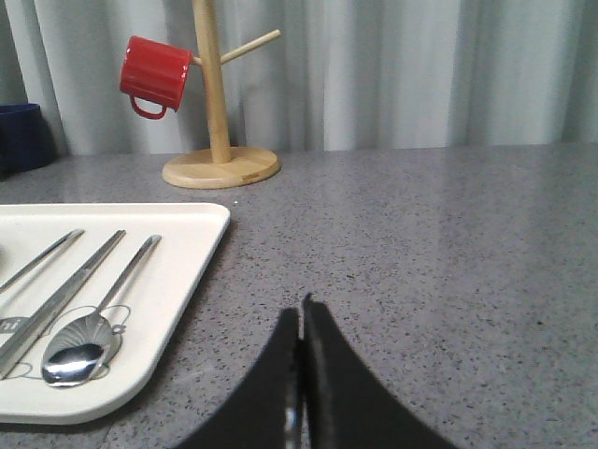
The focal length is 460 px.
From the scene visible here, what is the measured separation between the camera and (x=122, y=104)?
67.8 cm

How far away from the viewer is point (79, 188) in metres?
0.56

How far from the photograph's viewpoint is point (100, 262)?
38.0cm

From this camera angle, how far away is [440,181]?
20.78 inches

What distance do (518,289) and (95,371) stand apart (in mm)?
277

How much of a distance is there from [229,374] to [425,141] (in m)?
0.50

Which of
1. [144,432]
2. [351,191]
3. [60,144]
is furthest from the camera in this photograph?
[60,144]

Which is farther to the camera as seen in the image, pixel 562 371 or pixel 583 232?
pixel 583 232

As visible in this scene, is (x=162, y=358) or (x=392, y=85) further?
(x=392, y=85)

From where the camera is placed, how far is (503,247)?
380mm

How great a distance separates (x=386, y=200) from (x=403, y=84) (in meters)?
0.23

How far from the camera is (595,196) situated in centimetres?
46.9

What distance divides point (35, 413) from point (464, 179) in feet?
1.53

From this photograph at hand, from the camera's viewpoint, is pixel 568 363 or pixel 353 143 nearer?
pixel 568 363

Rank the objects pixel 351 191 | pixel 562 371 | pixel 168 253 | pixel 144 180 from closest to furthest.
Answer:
1. pixel 562 371
2. pixel 168 253
3. pixel 351 191
4. pixel 144 180

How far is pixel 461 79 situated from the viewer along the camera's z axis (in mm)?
619

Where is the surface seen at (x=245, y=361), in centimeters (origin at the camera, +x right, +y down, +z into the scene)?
(-2.9, 8.5, 26.6)

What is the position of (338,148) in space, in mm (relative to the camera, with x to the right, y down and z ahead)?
(62, -95, 665)

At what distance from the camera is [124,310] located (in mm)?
319

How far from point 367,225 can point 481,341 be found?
0.17 meters

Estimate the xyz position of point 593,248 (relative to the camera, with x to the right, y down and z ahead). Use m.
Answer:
(0.239, 0.028, 0.372)

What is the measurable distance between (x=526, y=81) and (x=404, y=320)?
18.48 inches

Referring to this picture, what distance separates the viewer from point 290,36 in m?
0.62
